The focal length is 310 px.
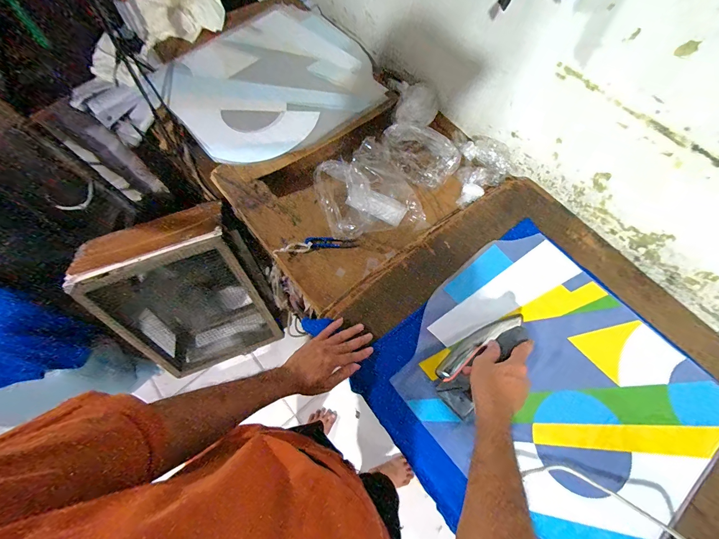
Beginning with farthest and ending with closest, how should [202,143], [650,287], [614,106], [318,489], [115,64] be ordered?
[115,64] → [202,143] → [650,287] → [614,106] → [318,489]

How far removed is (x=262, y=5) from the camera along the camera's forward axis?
0.961 m

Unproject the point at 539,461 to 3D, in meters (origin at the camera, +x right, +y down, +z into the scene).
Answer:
(0.303, 0.324, 0.528)

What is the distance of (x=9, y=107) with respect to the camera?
3.322 ft

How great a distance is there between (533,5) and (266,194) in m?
0.640

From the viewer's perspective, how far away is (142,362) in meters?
1.360

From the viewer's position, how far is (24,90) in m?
1.013

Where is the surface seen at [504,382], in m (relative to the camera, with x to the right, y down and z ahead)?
(0.204, 0.159, 0.439)

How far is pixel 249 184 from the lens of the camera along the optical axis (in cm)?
75.2

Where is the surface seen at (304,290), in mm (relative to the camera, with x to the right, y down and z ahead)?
(-126, 49, 720)

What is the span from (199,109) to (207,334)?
964 mm

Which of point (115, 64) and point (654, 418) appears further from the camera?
point (115, 64)

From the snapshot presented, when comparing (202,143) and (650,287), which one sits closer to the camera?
(650,287)

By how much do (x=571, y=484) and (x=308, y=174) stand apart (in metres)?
0.786

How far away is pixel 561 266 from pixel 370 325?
0.430 m

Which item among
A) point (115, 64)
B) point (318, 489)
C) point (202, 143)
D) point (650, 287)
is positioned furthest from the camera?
point (115, 64)

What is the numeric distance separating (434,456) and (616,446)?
12.43 inches

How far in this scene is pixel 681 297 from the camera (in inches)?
25.67

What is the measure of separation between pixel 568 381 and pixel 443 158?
555mm

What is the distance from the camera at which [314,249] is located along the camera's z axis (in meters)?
0.720

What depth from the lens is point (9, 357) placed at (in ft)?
3.451

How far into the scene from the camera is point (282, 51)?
0.820 m

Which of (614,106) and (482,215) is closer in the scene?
(614,106)
